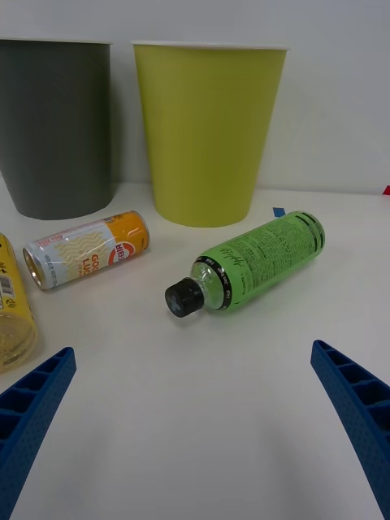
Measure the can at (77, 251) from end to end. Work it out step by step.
Real size ≈ 13.7 cm
Edges: (29, 270), (146, 226)
Apparent size = sqrt((146 - 29)^2 + (270 - 226)^2) = 125 px
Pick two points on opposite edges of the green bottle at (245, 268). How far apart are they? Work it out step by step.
Real size ≈ 6.0 cm
Edges: (230, 240), (259, 293)
Apparent size = sqrt((259 - 230)^2 + (293 - 240)^2) = 60 px
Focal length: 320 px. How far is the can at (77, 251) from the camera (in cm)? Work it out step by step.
Depth = focal length * real size / apparent size = 320 * 13.7 / 125 = 35.1 cm
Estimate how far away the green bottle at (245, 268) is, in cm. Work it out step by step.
Depth = focal length * real size / apparent size = 320 * 6.0 / 60 = 32.0 cm
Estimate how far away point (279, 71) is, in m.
0.391
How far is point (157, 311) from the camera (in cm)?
32.3
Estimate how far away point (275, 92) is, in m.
0.408
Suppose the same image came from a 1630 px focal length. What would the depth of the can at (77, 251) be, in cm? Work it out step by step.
Depth = focal length * real size / apparent size = 1630 * 13.7 / 125 = 178.6 cm
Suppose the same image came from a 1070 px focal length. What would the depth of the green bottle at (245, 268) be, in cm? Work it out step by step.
Depth = focal length * real size / apparent size = 1070 * 6.0 / 60 = 107.0 cm
